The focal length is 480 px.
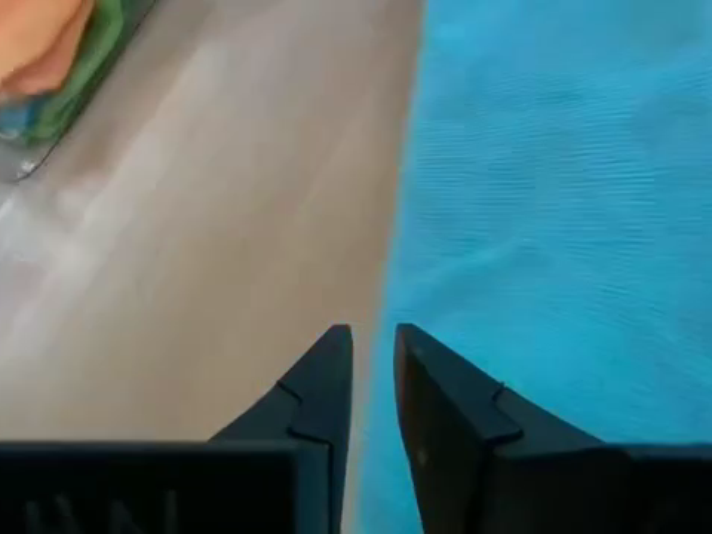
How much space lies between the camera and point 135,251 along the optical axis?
247 millimetres

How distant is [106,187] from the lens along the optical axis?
0.927 ft

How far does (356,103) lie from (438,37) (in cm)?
4.6

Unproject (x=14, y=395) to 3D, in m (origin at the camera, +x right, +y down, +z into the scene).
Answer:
(-0.176, 0.066, 0.234)

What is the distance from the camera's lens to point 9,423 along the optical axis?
22.7 cm

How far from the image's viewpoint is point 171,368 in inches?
8.07

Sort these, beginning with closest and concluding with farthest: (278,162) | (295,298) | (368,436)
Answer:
(368,436)
(295,298)
(278,162)

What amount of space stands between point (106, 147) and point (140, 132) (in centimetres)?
2.8

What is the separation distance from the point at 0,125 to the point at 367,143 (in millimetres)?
284

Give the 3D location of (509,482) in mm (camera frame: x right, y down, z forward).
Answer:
(17, 24, 54)

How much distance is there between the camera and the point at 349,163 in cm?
21.9

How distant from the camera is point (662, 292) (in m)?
0.145

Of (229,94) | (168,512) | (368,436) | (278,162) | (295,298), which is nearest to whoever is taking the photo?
(168,512)

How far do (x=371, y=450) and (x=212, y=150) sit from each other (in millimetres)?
181

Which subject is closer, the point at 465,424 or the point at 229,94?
the point at 465,424

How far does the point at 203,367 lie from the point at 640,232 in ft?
0.550

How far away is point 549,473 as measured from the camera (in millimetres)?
47

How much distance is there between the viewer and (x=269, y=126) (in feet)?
0.821

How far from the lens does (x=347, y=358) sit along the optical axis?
8.9 centimetres

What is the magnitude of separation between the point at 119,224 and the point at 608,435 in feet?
0.818

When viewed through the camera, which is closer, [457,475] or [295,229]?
[457,475]

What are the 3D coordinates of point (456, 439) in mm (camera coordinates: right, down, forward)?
(14, 25, 70)

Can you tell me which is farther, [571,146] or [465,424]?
[571,146]
